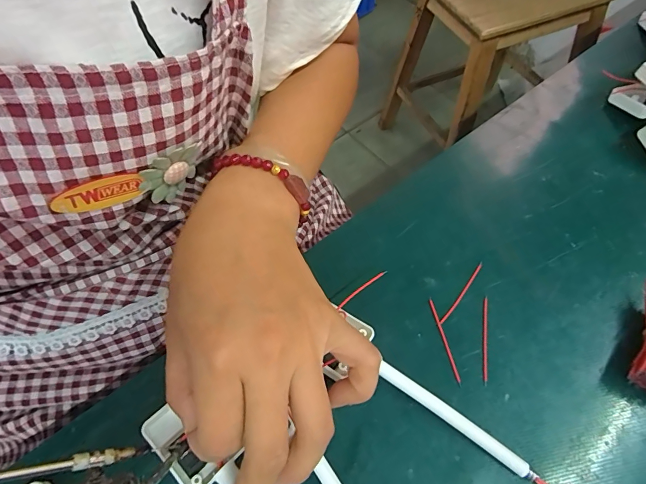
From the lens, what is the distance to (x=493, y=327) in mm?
240

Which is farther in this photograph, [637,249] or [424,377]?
[637,249]

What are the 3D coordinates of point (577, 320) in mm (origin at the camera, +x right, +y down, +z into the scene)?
(166, 51, 241)

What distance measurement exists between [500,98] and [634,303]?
1.26 metres

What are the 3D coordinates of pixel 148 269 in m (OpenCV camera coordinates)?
(-0.128, 0.020, 0.285)

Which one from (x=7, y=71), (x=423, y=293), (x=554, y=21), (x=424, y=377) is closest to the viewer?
(x=7, y=71)

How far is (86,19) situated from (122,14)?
0.52 inches

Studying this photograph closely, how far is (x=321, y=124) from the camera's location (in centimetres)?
28.1

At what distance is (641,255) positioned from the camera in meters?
0.26

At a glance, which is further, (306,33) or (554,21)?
(554,21)

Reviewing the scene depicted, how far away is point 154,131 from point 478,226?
0.729ft

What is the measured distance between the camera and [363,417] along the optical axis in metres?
0.22

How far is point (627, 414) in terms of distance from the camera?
216mm

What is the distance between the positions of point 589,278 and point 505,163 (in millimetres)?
111

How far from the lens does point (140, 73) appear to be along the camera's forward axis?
6.28 inches

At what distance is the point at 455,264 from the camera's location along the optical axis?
0.26m

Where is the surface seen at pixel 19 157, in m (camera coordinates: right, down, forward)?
(-0.128, -0.036, 0.165)

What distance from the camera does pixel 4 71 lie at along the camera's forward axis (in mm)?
142

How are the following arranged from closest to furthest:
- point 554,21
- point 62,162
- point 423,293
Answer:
point 62,162
point 423,293
point 554,21

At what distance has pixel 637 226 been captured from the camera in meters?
0.27

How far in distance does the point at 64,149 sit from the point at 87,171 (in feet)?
0.04

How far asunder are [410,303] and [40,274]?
9.53 inches

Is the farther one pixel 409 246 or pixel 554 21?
pixel 554 21
